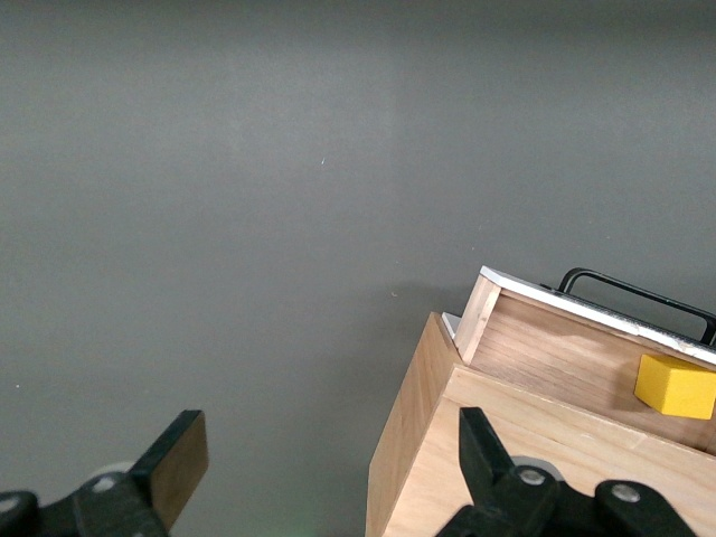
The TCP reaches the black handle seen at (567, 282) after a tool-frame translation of 25.9cm to the right, 2.0cm up and 36.2cm forward.
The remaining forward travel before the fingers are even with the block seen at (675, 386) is 22.8cm.
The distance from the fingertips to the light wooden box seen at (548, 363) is 36.4cm.
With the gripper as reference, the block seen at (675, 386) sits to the right.
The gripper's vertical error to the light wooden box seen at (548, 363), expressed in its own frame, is 5.9cm down.
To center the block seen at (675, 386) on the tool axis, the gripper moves 29.9cm to the right and 6.2cm down.
